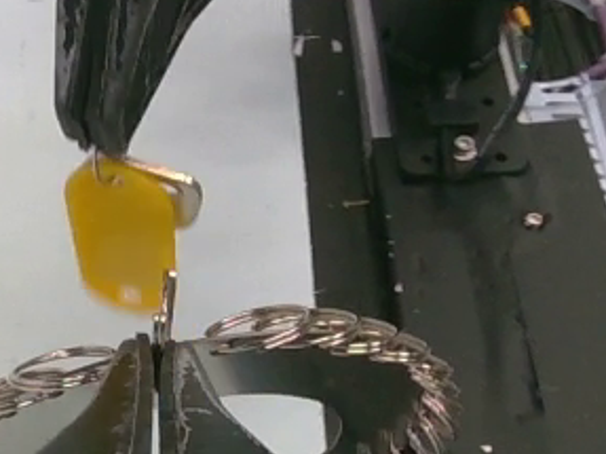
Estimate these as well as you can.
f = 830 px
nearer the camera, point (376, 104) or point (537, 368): point (537, 368)
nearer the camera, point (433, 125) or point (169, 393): point (169, 393)
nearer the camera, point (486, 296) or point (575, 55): point (486, 296)
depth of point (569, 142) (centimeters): 50.2
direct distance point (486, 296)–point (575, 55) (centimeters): 18.6
